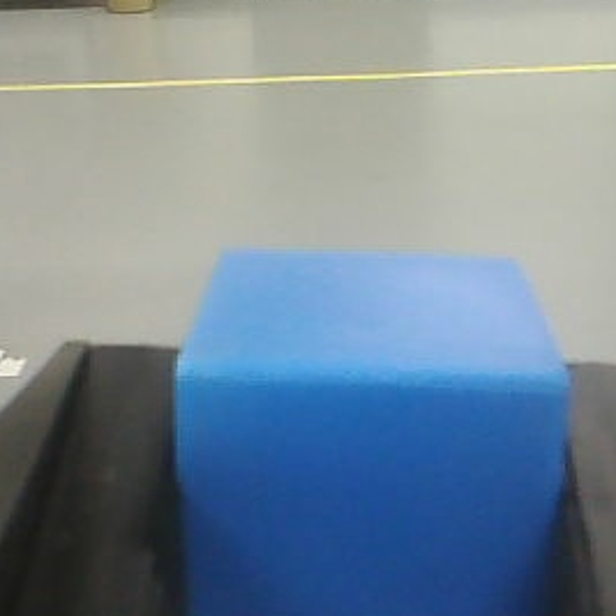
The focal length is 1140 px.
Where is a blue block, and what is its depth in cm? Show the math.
Location: (372, 402)
Edges: (178, 476), (561, 487)
Span in the image = sqrt((561 - 178)**2 + (487 - 476)**2) = 383 px
Real span ~ 3.1 cm
Distance = focal length * real span / span in the image = 1140 * 3.1 / 383 = 9.2 cm
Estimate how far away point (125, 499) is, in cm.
9.1
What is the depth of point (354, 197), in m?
2.930
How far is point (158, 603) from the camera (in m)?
0.085
